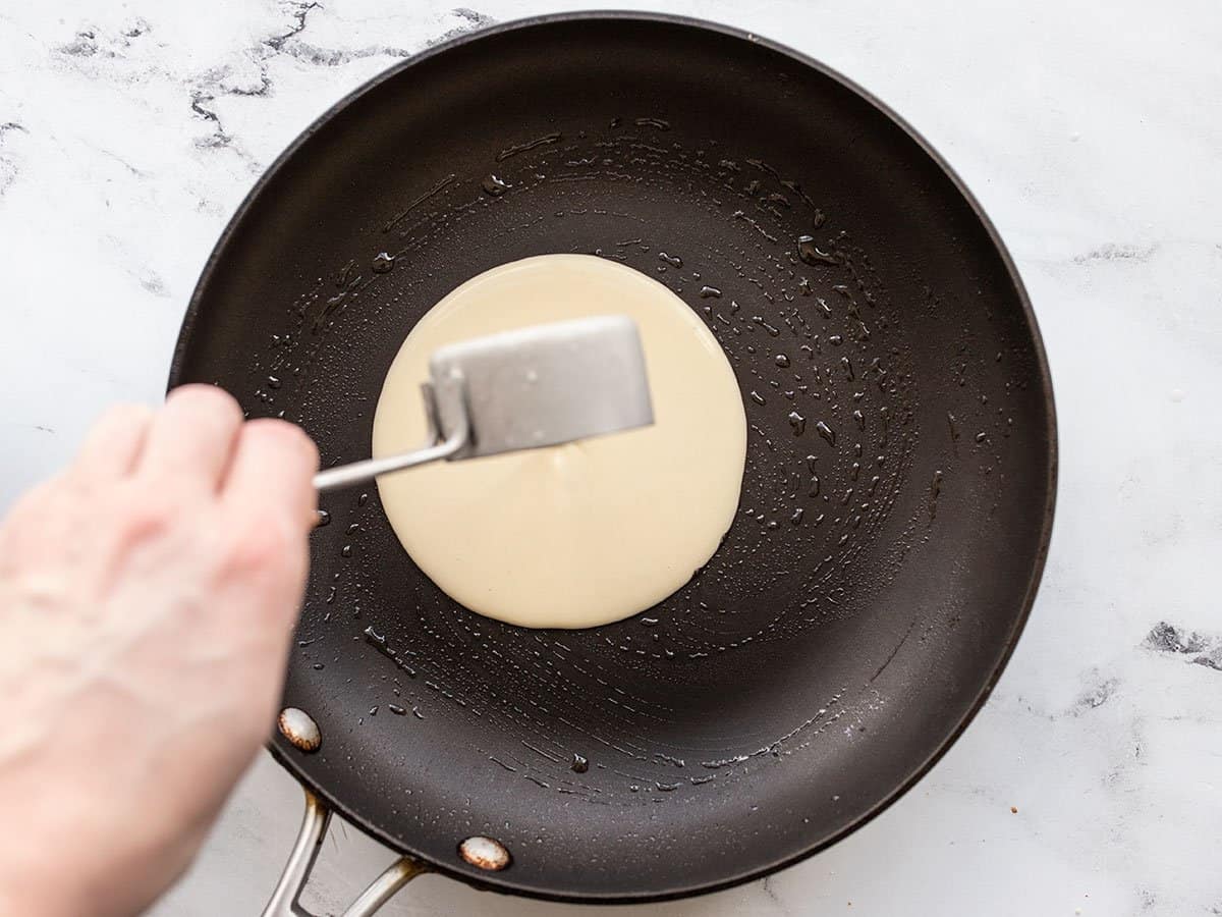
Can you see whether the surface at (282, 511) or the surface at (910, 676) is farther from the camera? The surface at (910, 676).
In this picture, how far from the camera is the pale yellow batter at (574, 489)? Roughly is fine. Roughly 19 in.
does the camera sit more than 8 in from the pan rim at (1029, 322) Yes.
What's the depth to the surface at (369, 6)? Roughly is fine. Roughly 19 in.
